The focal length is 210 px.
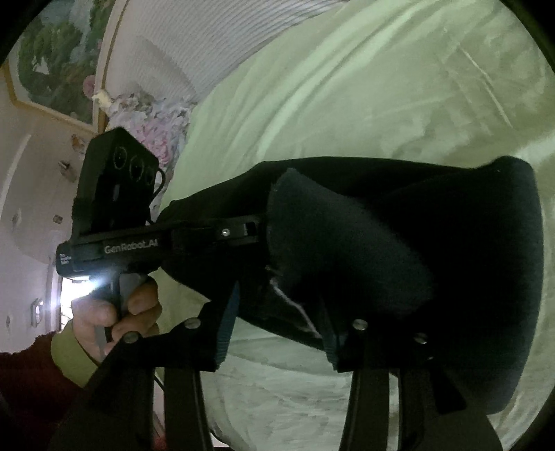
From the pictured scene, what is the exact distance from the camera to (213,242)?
0.120 metres

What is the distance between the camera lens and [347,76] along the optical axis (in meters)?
0.197

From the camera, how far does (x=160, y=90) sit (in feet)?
1.439

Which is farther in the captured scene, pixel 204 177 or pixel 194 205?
pixel 204 177

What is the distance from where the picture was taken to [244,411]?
6.50 inches

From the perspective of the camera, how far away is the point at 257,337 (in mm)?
189

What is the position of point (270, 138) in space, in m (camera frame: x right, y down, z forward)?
(-0.008, -0.121, 0.268)

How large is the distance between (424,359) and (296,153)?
0.222 m

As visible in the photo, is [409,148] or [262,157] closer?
[409,148]

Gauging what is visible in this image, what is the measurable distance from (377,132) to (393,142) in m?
0.022

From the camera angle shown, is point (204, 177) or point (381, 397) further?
point (204, 177)

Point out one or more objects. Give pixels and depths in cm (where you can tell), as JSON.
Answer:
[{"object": "floral cushion", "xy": [156, 118], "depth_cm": 50.5}, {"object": "pants", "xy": [416, 243]}, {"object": "framed painting", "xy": [52, 59]}, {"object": "sheet", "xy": [347, 87], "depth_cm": 19.7}]

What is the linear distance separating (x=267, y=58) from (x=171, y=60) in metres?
0.248

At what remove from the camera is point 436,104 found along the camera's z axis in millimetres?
125

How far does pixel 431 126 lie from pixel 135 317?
0.277m

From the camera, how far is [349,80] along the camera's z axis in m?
0.196

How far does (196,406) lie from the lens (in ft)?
0.137

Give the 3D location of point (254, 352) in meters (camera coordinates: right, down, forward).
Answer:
(-0.021, 0.120, 0.184)
